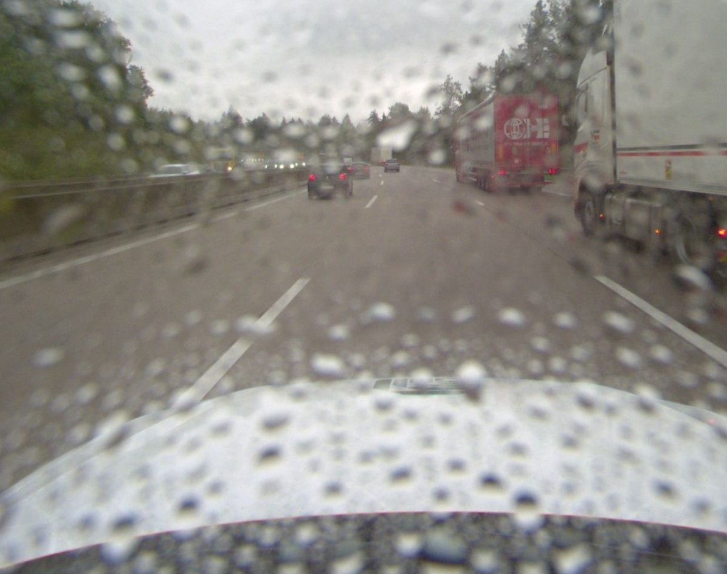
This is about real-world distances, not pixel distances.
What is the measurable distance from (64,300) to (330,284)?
300 centimetres

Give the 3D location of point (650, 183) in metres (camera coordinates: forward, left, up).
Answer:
(7.60, -3.92, 1.35)

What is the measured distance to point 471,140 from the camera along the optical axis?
21706 mm

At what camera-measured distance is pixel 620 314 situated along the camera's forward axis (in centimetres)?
574

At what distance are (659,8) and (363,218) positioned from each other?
32.1 ft

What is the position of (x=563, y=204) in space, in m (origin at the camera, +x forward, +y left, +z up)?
(17.86, -6.30, 2.50)

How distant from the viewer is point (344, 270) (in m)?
8.39

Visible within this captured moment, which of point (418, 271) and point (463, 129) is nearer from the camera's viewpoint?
point (418, 271)

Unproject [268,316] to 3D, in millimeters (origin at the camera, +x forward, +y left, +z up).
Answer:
(6198, 909, -242)

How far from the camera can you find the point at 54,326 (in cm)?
615

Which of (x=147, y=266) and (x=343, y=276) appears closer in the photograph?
(x=343, y=276)

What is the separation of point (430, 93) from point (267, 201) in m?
7.56

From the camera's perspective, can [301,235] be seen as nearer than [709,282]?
No

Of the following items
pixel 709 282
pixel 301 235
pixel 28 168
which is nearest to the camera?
pixel 709 282

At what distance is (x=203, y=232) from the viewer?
1354cm

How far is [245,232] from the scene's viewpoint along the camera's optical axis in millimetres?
13282

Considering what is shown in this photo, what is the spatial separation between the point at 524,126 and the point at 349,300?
16.7 m

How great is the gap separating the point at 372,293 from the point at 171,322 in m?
2.19

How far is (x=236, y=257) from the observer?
9.89 m

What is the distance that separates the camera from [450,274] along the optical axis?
7786mm

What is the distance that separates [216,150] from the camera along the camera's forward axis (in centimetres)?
7145

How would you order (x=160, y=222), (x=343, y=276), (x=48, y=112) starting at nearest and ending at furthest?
1. (x=343, y=276)
2. (x=160, y=222)
3. (x=48, y=112)

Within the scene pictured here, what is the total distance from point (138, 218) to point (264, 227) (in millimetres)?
3293
